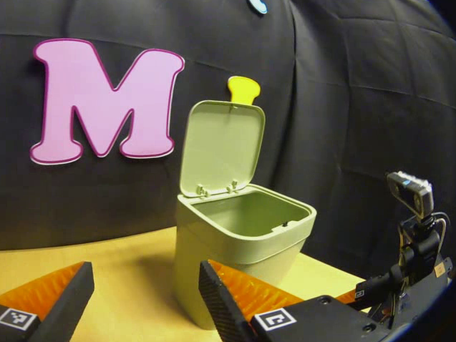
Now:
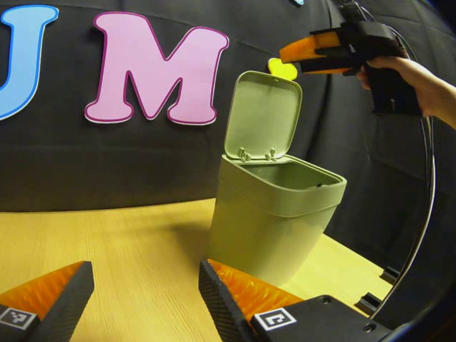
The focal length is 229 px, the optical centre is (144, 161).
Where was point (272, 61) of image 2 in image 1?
[232, 80]
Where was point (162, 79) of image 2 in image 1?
[112, 112]
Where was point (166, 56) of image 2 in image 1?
[115, 85]
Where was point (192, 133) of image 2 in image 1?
[149, 165]
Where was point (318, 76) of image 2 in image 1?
[282, 88]
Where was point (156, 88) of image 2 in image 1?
[105, 122]
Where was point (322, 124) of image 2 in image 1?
[288, 137]
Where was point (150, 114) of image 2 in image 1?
[101, 152]
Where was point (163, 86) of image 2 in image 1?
[113, 120]
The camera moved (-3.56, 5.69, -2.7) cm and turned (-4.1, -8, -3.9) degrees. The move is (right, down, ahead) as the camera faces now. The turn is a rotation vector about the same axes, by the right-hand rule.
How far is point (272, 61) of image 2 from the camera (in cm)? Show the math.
Same point in image 1: (232, 80)
Lens distortion: too large to triangulate
Depth ≈ 53.8 cm
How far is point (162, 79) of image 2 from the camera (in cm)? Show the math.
Same point in image 1: (112, 112)
Lens distortion: too large to triangulate
Depth ≈ 48.8 cm
